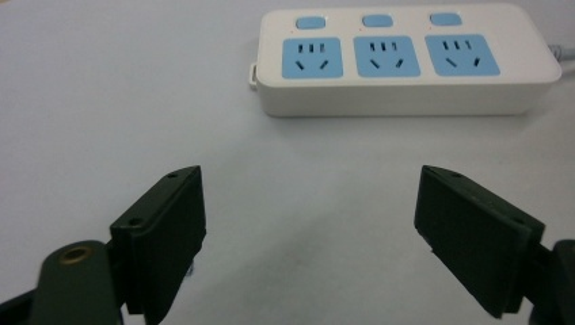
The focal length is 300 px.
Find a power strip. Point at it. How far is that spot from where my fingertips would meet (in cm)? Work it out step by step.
Where the fingertips would meet: pixel (312, 182), depth ≈ 11.4 cm
Power strip: pixel (414, 60), depth ≈ 16.6 cm
Ahead = object depth − fingertip depth = 16.6 − 11.4 = 5.2 cm
Right of the fingertips ≈ 6.2 cm
Down from the fingertips ≈ -6.6 cm
Total distance = √(ahead² + right² + down²) = √(5.2² + 6.2² + (-6.6)²) = 10.4 cm
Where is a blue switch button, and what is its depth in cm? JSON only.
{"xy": [442, 18], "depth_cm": 18.4}
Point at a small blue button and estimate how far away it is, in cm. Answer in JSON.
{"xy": [313, 22], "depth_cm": 18.8}
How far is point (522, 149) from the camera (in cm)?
17.0
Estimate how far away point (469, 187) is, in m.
0.081
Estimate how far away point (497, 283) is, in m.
0.069
